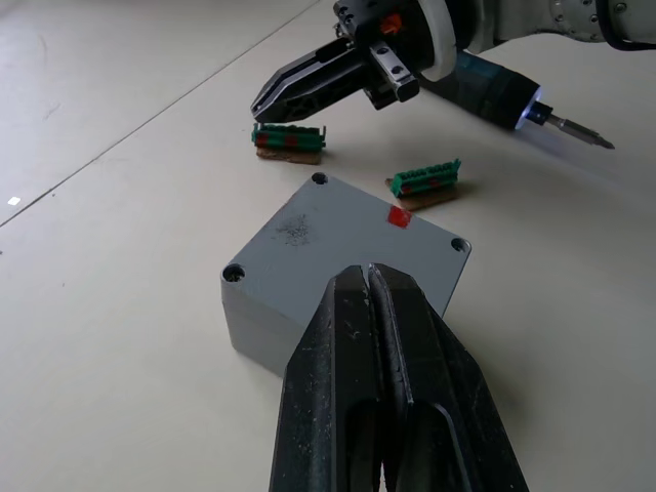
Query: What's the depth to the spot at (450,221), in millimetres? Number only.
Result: 254
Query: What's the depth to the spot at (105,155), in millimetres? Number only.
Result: 254
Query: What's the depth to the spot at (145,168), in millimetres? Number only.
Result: 251
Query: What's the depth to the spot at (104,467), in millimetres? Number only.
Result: 151
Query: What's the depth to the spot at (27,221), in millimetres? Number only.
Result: 215
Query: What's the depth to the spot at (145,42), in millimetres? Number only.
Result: 340
